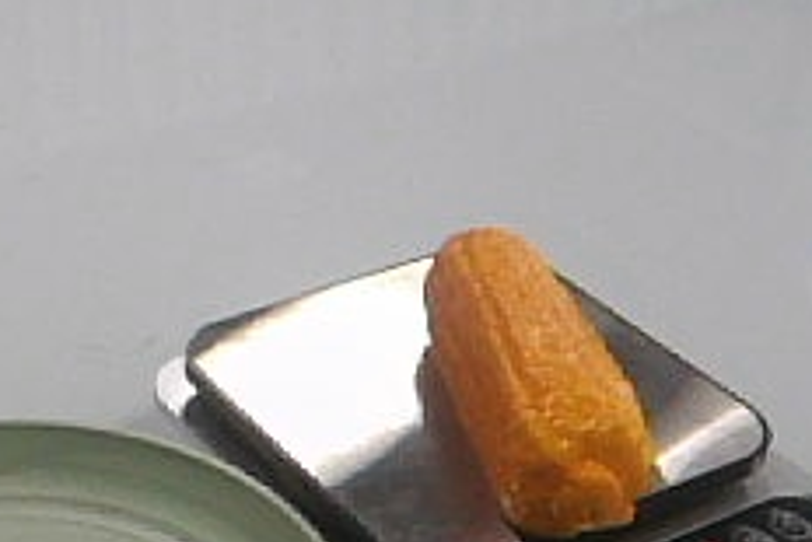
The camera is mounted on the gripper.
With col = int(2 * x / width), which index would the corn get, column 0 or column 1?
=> Column 1
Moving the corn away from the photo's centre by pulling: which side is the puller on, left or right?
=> Right
